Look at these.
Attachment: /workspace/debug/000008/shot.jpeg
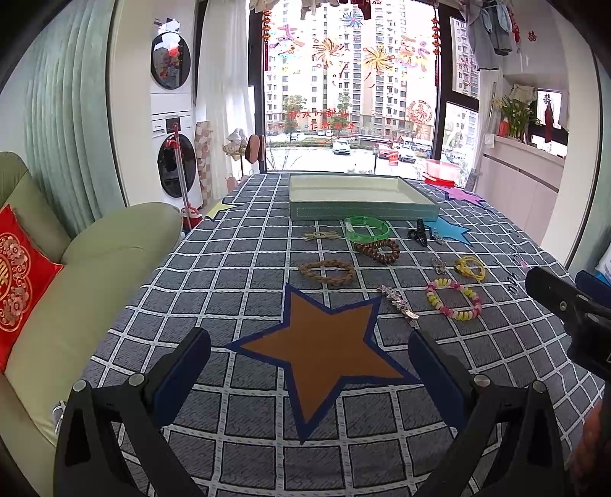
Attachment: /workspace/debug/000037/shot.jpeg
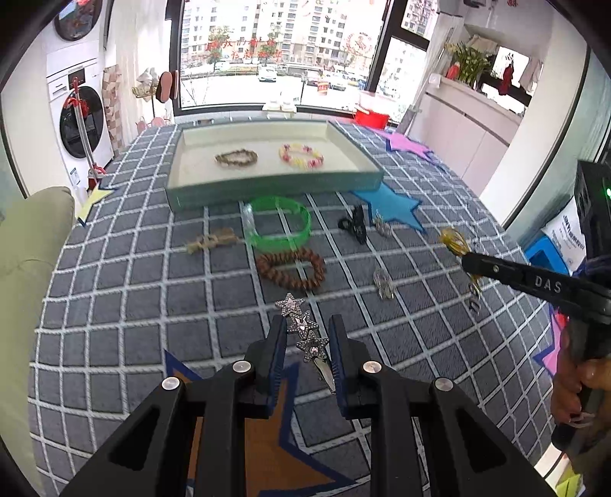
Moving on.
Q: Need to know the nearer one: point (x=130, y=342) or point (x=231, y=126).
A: Point (x=130, y=342).
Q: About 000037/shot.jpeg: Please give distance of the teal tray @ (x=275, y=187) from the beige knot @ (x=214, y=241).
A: 10 cm.
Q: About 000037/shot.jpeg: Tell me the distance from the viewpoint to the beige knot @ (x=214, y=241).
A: 22 cm.
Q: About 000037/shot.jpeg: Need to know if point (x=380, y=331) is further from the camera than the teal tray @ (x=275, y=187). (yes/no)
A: No.
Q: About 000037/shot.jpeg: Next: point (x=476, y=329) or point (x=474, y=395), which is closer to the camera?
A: Point (x=474, y=395).
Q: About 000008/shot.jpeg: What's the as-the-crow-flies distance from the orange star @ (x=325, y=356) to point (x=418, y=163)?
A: 240 cm.
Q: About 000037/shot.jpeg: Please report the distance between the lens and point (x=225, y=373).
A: 7 cm.
